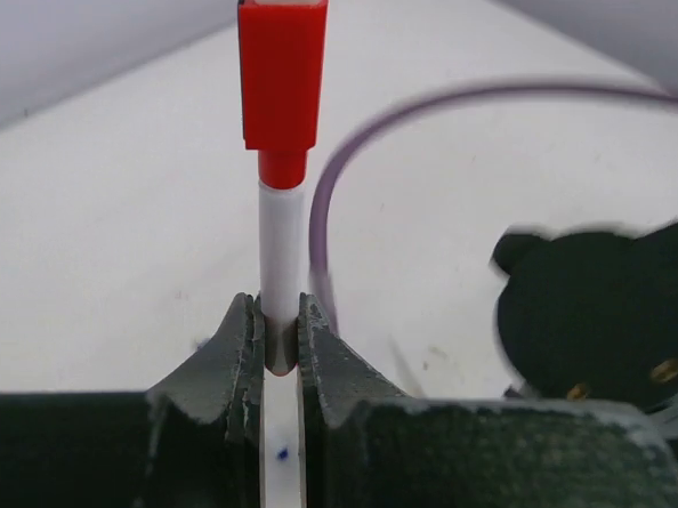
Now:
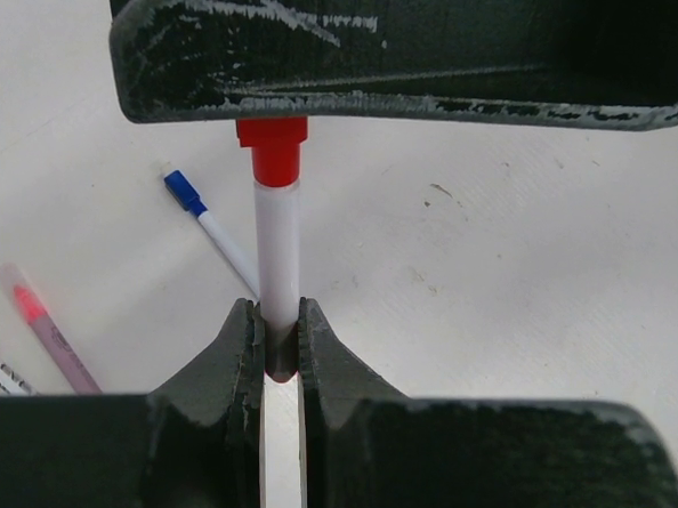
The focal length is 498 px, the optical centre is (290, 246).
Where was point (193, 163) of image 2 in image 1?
hidden
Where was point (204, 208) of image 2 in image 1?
hidden
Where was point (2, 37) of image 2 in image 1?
[77, 241]
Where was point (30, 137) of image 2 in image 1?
[89, 320]
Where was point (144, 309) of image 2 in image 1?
hidden
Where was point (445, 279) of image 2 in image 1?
hidden
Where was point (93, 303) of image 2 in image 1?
hidden
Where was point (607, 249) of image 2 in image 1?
hidden
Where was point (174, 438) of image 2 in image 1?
on the gripper
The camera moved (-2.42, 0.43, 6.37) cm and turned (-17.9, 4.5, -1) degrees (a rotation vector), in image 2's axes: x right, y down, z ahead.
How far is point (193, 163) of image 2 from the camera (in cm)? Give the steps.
In image 1: hidden, so can't triangulate
Depth ~ 33.3 cm
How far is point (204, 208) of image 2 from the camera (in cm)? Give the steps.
In image 1: hidden, so can't triangulate
Depth ~ 31.7 cm
